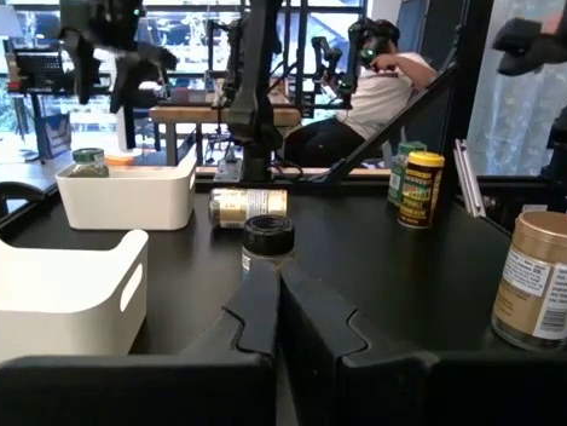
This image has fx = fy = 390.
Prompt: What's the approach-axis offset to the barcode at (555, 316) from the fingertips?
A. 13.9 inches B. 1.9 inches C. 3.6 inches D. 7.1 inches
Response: D

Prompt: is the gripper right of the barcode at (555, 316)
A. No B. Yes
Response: A

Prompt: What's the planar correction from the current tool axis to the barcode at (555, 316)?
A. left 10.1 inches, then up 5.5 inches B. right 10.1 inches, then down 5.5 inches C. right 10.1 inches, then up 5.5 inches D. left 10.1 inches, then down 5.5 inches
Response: B

